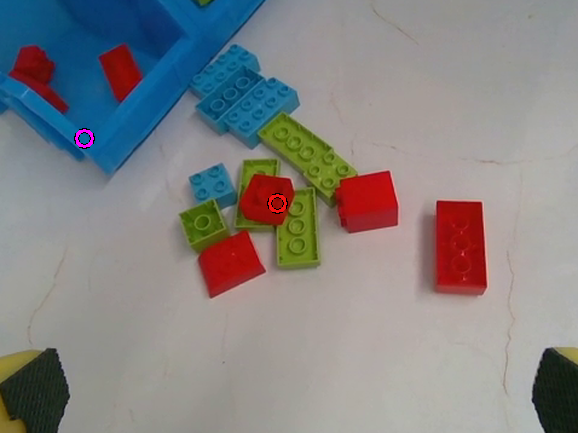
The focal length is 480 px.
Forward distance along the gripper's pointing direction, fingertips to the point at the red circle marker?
~9.8 in

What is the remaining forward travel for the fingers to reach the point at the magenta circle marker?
~11.7 in

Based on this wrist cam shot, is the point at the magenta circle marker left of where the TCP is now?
yes

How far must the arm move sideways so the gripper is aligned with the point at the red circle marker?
0.5 in to the left

